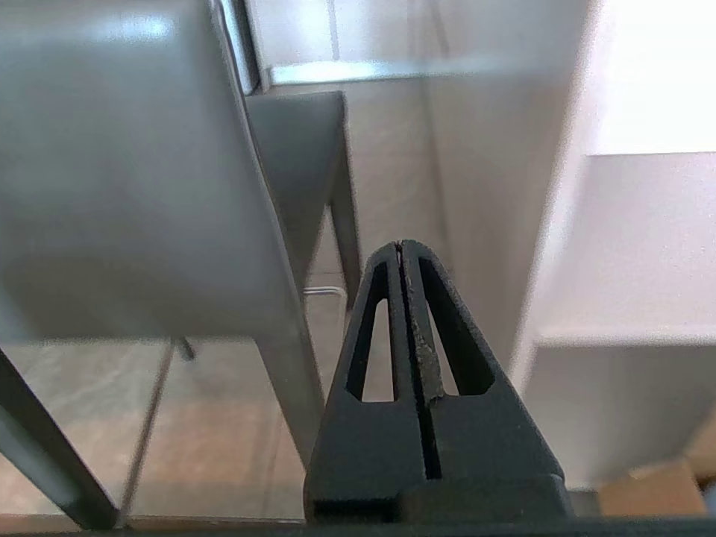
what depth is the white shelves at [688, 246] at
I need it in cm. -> 38.6 centimetres
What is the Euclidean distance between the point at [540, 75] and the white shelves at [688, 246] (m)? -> 0.184 metres
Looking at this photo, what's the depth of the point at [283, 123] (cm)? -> 58.6 centimetres
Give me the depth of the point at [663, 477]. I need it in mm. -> 596 millimetres
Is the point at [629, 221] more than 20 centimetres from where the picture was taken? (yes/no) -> yes
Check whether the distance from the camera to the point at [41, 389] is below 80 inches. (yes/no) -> yes
